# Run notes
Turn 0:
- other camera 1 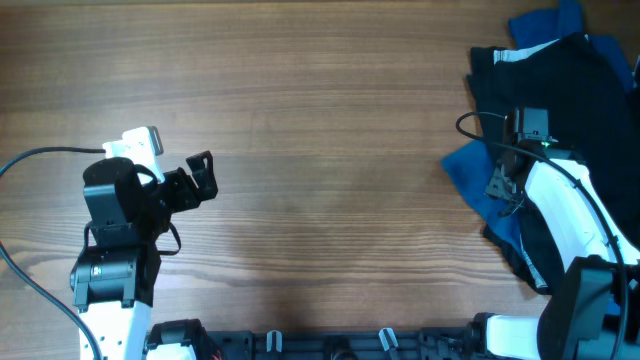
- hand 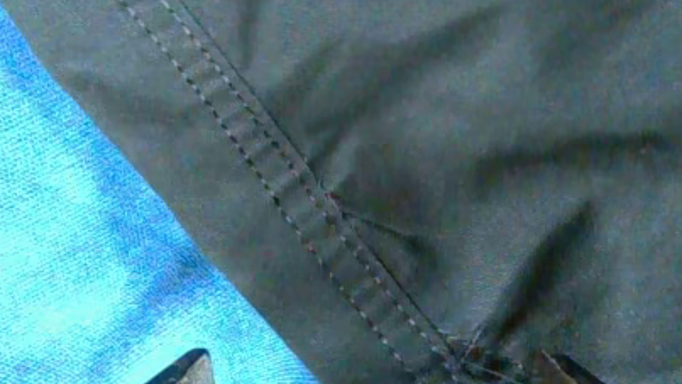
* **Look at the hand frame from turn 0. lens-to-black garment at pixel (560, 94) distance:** 134 millimeters
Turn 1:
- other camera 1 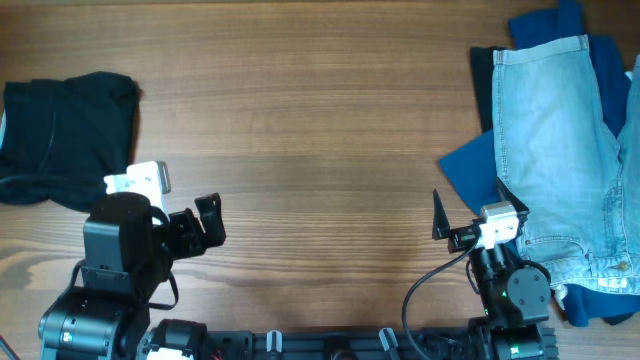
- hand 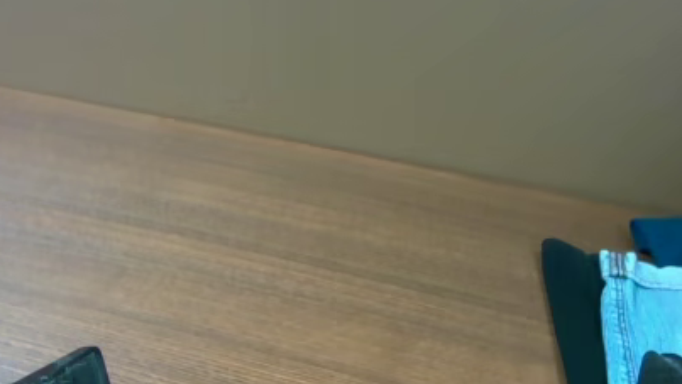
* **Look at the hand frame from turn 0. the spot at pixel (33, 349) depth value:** 142 millimeters
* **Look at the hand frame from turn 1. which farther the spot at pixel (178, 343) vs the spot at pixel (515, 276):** the spot at pixel (515, 276)
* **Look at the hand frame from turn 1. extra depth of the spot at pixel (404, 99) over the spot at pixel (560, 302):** 176 millimeters
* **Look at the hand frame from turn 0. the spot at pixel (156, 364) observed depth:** 148 millimeters
